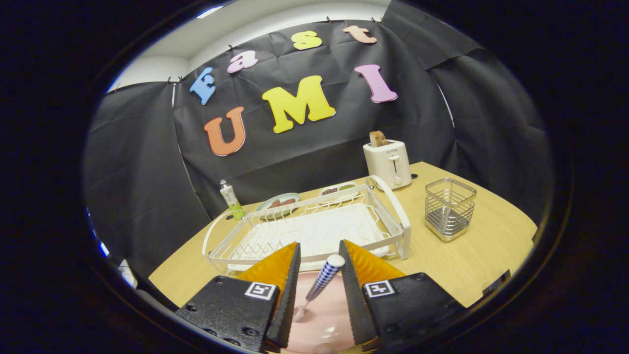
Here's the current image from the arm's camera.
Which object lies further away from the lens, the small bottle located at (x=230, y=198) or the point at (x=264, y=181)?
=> the point at (x=264, y=181)
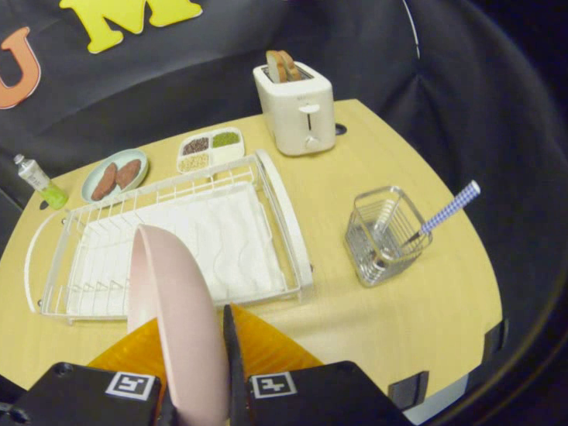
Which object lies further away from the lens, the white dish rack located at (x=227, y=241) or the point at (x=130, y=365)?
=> the white dish rack located at (x=227, y=241)
